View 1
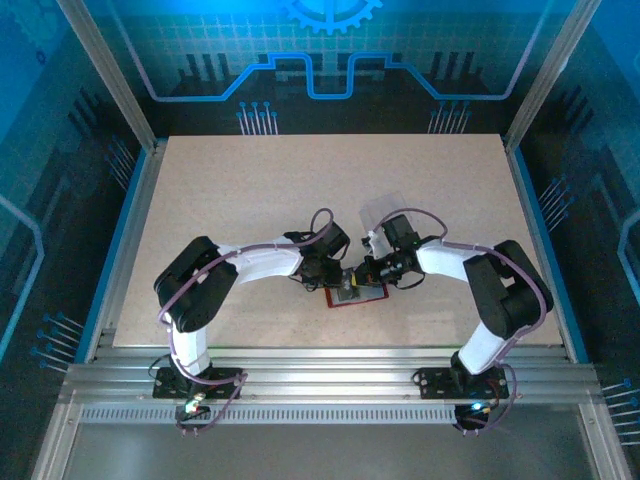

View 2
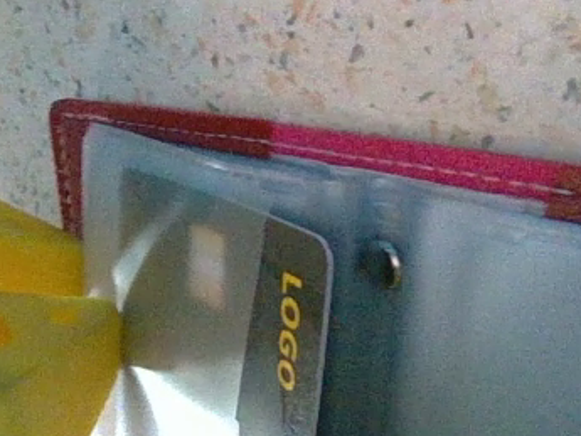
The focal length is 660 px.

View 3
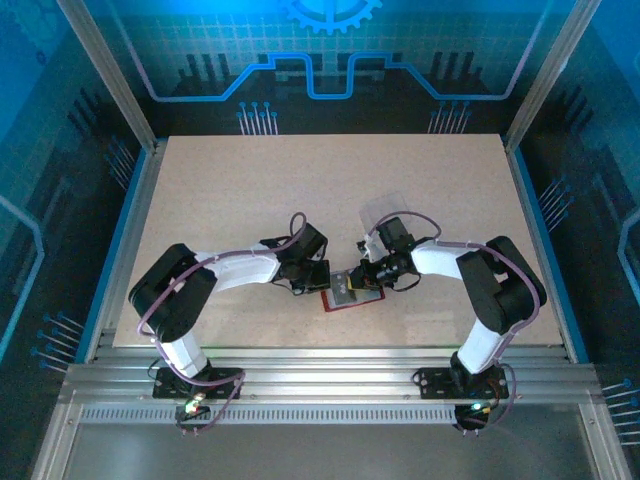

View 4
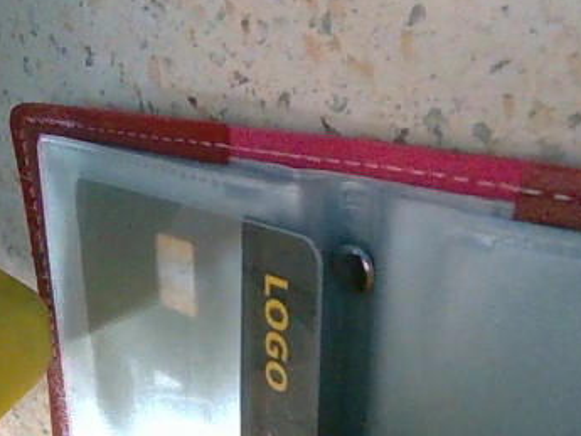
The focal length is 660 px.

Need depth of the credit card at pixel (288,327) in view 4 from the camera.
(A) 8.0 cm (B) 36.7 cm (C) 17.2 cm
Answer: A
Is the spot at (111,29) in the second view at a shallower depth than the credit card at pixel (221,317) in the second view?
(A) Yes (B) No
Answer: B
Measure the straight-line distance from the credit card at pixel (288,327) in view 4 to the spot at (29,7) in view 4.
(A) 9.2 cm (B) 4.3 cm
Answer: A
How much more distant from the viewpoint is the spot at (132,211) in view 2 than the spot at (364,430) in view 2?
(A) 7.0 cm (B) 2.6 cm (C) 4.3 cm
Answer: B
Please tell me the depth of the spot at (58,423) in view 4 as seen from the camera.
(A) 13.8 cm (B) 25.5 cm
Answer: A
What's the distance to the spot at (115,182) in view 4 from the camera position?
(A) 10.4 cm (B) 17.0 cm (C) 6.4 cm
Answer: A
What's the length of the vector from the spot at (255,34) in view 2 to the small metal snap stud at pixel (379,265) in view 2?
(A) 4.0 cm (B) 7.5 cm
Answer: A
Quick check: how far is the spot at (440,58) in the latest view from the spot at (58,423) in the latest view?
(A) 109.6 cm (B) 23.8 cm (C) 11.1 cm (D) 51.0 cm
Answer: C
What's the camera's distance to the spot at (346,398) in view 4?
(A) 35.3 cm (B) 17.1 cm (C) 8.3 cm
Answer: C
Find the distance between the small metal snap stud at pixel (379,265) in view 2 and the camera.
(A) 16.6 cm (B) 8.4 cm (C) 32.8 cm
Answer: B
